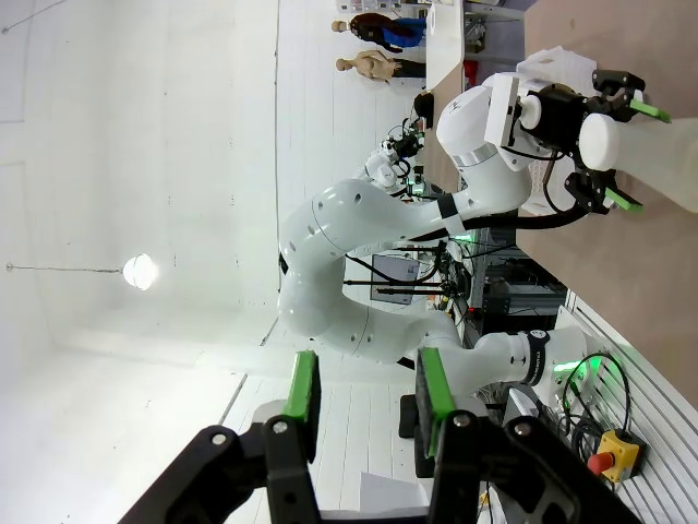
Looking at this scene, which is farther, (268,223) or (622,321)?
(268,223)

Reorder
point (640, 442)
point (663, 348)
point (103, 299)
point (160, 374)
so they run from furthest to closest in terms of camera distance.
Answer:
1. point (103, 299)
2. point (160, 374)
3. point (640, 442)
4. point (663, 348)

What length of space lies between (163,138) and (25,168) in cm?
163.7

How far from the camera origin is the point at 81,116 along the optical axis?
11.259ft

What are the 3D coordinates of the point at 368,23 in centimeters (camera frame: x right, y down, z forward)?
(15.8, -244.7, 343.7)

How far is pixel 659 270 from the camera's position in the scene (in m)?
0.39

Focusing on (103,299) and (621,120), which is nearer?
(621,120)

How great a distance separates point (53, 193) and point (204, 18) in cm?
250.9

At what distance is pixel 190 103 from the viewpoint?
152.74 inches

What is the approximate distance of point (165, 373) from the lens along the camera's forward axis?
10.851 feet

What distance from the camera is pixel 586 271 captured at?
58.9 cm

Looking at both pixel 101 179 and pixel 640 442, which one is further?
pixel 101 179

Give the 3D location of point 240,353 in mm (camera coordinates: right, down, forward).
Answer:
(-1131, 861, 3830)

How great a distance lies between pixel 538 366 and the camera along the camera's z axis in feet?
2.54

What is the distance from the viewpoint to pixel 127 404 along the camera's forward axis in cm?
281.9

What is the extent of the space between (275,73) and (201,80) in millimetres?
835

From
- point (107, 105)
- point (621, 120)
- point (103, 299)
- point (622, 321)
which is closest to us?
point (621, 120)

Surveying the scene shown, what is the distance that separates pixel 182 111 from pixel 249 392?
3070 millimetres

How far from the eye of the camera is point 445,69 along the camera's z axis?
183.2 centimetres

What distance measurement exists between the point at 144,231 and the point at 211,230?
0.88 metres

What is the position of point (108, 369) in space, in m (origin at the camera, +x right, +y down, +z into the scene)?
(-2.306, 0.960, 3.160)

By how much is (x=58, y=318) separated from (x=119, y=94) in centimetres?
263.1

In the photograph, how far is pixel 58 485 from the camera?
1.86 meters
